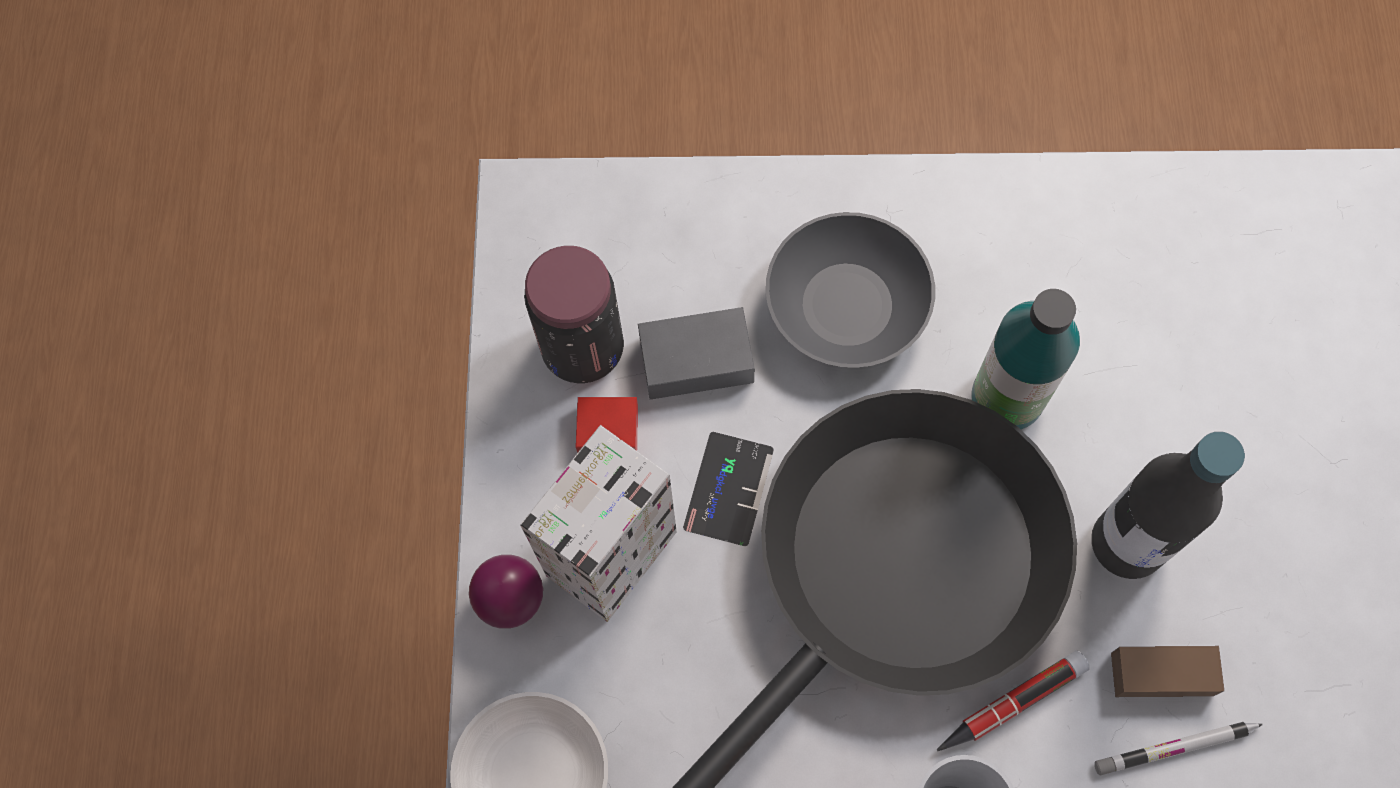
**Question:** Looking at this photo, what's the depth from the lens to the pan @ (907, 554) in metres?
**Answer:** Close to 1.17 m.

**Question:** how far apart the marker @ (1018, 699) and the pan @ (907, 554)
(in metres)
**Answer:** Around 0.14 m, point to point.

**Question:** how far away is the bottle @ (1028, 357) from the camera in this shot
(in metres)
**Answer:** Approximately 1.07 m.

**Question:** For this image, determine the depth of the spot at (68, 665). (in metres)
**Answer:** Its depth is about 2.03 m.

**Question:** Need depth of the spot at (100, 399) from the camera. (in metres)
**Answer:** 2.16 m.

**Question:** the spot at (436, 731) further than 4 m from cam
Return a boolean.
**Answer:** false

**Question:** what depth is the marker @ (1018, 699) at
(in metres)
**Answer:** Estimated at 1.11 m.

